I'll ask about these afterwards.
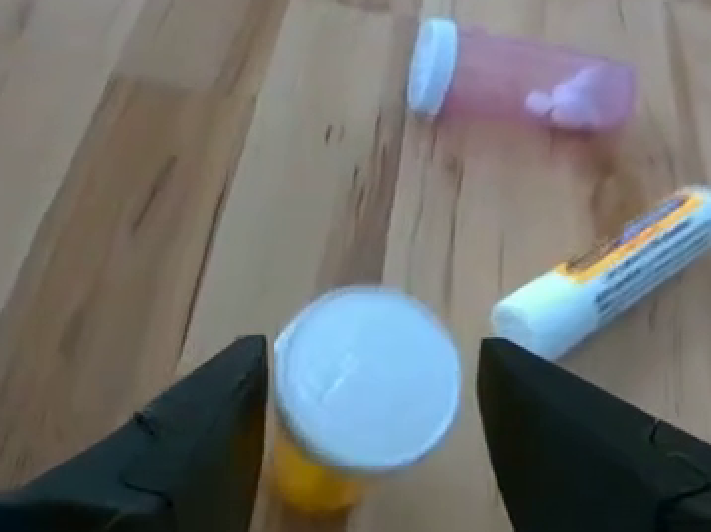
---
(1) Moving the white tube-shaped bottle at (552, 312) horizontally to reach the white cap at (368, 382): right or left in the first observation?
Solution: Left.
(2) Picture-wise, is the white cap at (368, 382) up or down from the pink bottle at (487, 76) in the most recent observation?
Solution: Down.
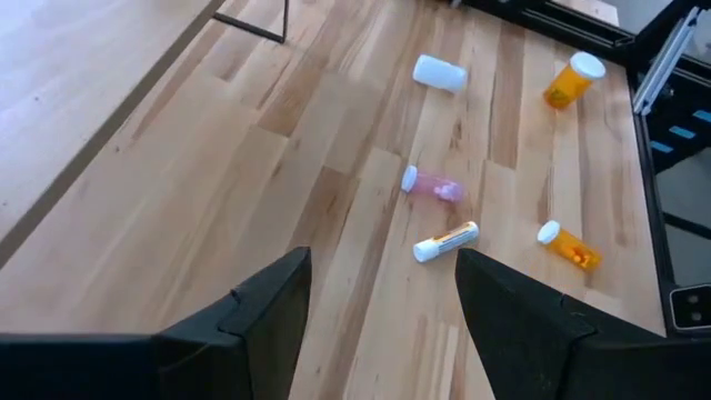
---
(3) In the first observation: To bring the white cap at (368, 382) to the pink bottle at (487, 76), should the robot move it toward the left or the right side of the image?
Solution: Right.
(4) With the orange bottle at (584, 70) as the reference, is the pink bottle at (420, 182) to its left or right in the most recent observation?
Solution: Left.
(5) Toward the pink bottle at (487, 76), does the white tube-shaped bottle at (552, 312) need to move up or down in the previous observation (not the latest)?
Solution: Up.
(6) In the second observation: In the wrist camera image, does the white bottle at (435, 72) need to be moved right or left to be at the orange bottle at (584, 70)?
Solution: Right.
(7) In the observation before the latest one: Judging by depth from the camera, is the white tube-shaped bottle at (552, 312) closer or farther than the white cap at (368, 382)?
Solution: Farther.
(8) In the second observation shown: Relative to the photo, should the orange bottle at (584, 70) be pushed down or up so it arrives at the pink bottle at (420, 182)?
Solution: Down.
